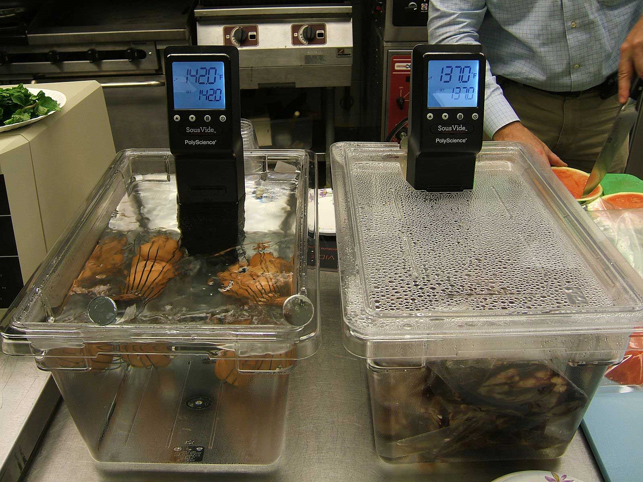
Query: I'm curious how wide the black control panel at 205,146 is. Use metres. Round it.
Result: 0.1 meters.
Query: Need to know the nearer one: the black control panel at 205,146 or the dark food in bag.
Result: The dark food in bag.
Query: The khaki pants or the white plate at 326,211: which one is farther away from the camera?
Result: The khaki pants.
Query: farther from camera: the watermelon slice at 577,183 or the black belt?
Result: The black belt.
